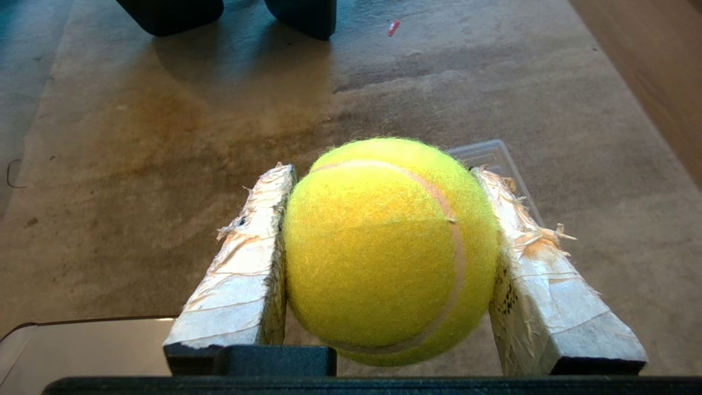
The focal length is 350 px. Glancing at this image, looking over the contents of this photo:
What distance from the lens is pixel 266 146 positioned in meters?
0.849

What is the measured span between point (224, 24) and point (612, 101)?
42.33 inches

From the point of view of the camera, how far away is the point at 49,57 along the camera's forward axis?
1.041 meters

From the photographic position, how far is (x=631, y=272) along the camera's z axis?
668 mm

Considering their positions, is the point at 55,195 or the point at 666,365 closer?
the point at 666,365

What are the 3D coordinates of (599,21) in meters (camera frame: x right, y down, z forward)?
(0.695, -0.496, 0.965)

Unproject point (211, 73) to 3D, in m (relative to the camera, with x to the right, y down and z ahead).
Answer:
(-0.382, -0.349, 0.968)

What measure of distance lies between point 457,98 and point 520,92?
15.7 cm

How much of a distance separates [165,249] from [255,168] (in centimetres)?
25.8

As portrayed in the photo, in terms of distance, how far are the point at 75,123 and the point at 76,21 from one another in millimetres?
431

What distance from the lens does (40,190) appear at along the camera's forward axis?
84.0cm

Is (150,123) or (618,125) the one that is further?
(150,123)

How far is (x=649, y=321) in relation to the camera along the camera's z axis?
2.066 ft

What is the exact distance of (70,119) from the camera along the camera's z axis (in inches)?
36.63

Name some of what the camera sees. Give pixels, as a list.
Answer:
- tennis ball (384,247)

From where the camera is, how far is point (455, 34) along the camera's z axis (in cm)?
97.2

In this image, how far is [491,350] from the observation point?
2.034ft

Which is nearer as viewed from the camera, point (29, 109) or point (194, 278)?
point (194, 278)
